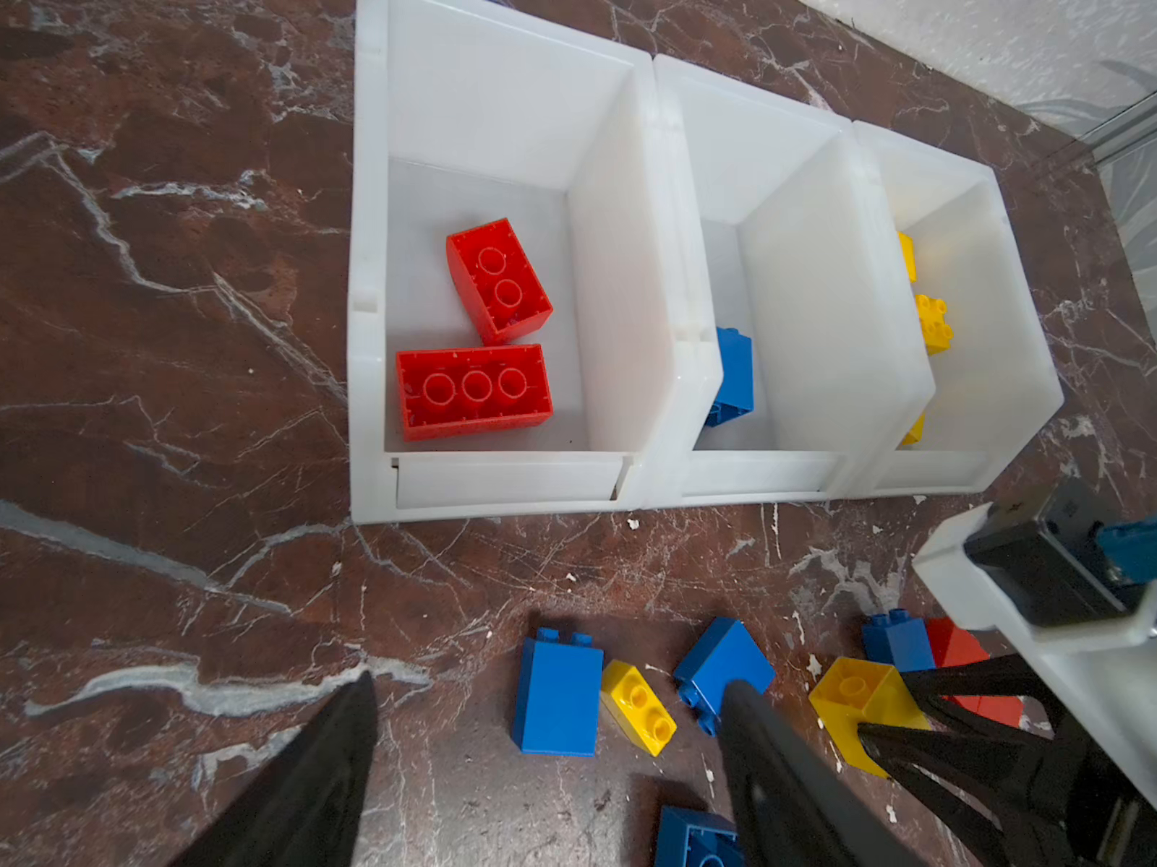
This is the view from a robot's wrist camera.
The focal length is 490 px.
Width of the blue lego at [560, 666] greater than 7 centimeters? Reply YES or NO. NO
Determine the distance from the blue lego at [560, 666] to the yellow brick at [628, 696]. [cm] About 3.0 centimeters apart.
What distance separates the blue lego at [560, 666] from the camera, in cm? Its depth is about 20.0 centimeters.
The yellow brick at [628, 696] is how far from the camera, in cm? Somewhere near 20.0 centimeters.
